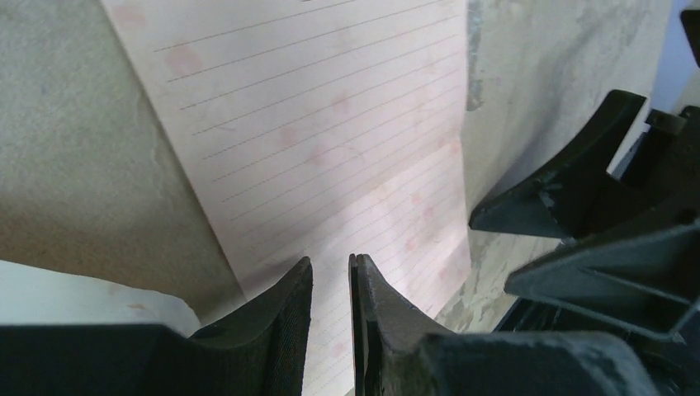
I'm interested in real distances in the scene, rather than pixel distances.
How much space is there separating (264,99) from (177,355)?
101 millimetres

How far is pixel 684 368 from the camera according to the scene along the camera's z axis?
0.308 meters

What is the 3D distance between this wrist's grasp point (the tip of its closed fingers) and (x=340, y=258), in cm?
2.2

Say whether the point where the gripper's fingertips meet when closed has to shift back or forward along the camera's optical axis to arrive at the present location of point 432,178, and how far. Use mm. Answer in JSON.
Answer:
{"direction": "forward", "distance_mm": 50}

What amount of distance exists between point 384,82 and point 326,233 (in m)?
0.071

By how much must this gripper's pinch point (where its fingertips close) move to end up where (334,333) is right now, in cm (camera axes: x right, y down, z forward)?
(-0.3, 4.5, 3.7)

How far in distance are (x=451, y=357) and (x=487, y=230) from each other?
226 mm

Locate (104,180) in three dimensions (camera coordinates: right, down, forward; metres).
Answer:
(-0.070, -0.006, 0.098)

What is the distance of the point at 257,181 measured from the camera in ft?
0.423

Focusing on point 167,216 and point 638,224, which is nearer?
point 167,216

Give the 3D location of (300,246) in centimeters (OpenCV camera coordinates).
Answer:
(-2.4, 1.9, 15.1)

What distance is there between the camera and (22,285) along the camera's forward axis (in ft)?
0.257

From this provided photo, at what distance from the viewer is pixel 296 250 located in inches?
5.94

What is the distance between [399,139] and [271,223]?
74 mm

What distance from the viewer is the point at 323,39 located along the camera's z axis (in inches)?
5.02

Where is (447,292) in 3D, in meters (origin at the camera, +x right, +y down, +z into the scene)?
(0.065, 0.064, 0.250)

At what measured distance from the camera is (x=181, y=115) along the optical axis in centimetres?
10.5

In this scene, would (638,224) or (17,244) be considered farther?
(638,224)

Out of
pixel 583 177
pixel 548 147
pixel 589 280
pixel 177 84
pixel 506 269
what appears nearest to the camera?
pixel 177 84

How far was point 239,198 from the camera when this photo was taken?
0.414 feet

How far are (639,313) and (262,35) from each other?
0.220 m

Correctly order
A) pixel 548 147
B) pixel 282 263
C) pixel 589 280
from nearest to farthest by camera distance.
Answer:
pixel 282 263
pixel 589 280
pixel 548 147

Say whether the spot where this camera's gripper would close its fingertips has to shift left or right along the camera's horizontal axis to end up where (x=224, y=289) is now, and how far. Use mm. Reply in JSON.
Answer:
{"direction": "left", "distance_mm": 42}

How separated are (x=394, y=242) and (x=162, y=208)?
0.118 metres

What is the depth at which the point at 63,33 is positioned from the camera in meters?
0.083

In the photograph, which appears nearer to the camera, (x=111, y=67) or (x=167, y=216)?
(x=111, y=67)

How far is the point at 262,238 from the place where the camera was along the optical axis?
138 millimetres
